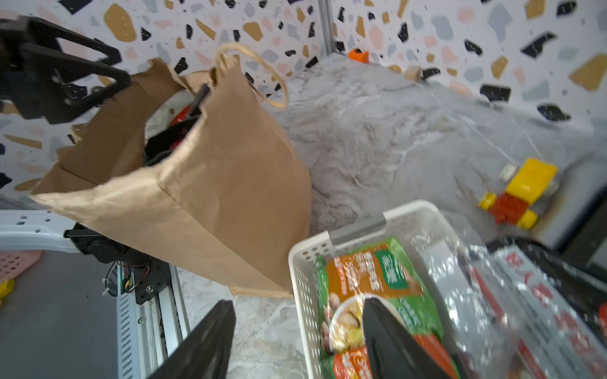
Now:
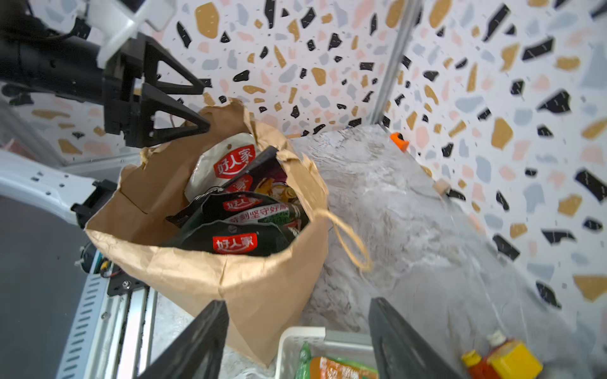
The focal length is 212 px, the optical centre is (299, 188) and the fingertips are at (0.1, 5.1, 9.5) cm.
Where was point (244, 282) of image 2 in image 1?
[177, 165]
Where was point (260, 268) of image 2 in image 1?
[186, 145]
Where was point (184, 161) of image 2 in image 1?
[129, 137]
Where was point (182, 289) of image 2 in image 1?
[131, 204]
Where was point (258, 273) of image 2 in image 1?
[186, 150]
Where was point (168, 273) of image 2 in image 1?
[111, 195]
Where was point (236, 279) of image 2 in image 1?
[170, 167]
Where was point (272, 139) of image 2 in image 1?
[203, 80]
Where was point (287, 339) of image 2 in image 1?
[296, 256]
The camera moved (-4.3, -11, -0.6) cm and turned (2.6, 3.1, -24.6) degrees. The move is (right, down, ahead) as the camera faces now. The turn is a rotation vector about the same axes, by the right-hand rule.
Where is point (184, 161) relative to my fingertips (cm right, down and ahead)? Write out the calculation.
Same point in image 1: (129, 137)
Lens distortion: small
With the camera's turn undone = (129, 137) rotated by (-2.6, -3.1, 24.6) degrees = (149, 75)
Disparity in y = 75 - 161 = -86 px
Pixels from centre = 75 - 188 = -113 px
Depth = (focal length * move down - pixels from centre * move ahead) / disparity = (212 * (-11) - (-113) * (-0.6)) / (-86) = (-2332 - 67.8) / (-86) = -2399.8 / (-86) = 27.9 cm
Right of the camera: about -15.1 cm
Down from the camera: about -3.3 cm
From the fingertips = (right, down, depth) - fingertips = (-15.1, -3.3, 27.9) - (0.1, 5.1, 9.5) = (-15.2, -8.4, 18.4) cm
Would closing now pinch that exact spot? no
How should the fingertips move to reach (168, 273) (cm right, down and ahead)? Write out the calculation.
Same point in image 1: (111, 195)
Lens distortion: small
With the camera's turn undone = (111, 195) rotated by (-2.6, -3.1, 24.6) degrees = (104, 120)
Disparity in y = 120 - 273 = -153 px
Pixels from centre = 120 - 188 = -68 px
Depth = (focal length * move down - pixels from centre * move ahead) / disparity = (212 * (-11) - (-68) * (-0.6)) / (-153) = (-2332 - 40.8) / (-153) = -2372.8 / (-153) = 15.5 cm
Right of the camera: about -9.5 cm
Down from the camera: about 5.8 cm
From the fingertips = (right, down, depth) - fingertips = (-9.5, 5.8, 15.5) - (0.1, 5.1, 9.5) = (-9.6, 0.7, 6.0) cm
Would closing now pinch that exact spot? no
